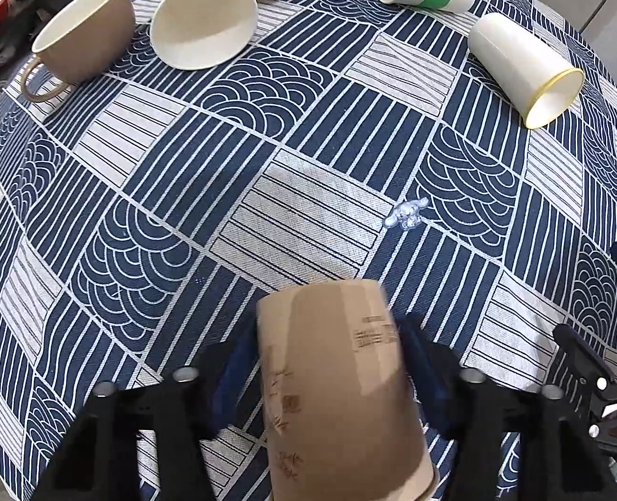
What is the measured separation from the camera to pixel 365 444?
7.7 cm

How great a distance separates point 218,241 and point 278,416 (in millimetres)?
94

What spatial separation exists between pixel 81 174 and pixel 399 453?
0.242 meters

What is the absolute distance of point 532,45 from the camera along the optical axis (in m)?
0.127

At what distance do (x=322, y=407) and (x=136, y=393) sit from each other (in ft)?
0.200

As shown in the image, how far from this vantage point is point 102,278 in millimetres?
143

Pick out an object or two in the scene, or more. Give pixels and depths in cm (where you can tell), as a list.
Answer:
- small clear trinket [404, 214]
- brown paper cup [342, 406]: 8.5 cm

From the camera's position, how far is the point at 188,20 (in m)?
0.144

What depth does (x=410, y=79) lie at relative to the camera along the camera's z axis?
7.02 inches

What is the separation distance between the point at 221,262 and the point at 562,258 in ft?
0.749

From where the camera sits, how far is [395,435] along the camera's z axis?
0.266ft

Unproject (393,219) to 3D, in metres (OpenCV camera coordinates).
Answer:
(0.046, -0.017, 0.154)

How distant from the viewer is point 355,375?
91 mm

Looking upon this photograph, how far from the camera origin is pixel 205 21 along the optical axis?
0.504 ft

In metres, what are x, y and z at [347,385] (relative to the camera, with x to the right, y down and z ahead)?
(0.012, 0.045, 0.089)

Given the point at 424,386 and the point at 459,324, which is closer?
the point at 424,386

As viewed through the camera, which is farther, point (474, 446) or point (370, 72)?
point (370, 72)

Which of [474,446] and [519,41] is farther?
[519,41]
